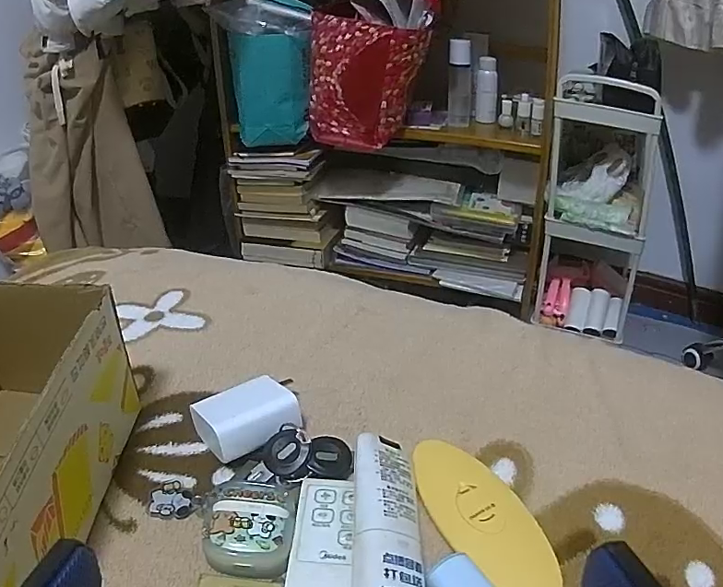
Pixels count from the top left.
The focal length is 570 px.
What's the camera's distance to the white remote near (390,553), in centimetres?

Close to 27.3 cm.

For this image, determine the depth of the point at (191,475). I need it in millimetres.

Somewhere near 352 mm.

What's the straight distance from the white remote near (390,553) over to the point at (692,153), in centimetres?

roughly 120.3 cm

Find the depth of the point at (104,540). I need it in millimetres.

About 304 mm from the camera.

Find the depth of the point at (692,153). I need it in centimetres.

It's 110.7 cm away.

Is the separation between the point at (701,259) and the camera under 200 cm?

yes

